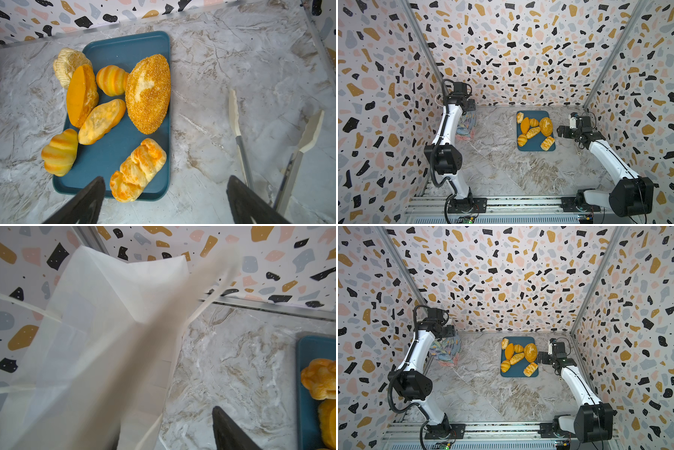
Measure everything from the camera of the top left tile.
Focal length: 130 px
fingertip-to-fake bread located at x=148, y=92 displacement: 30 mm to the left, 8 mm up and 167 mm forward
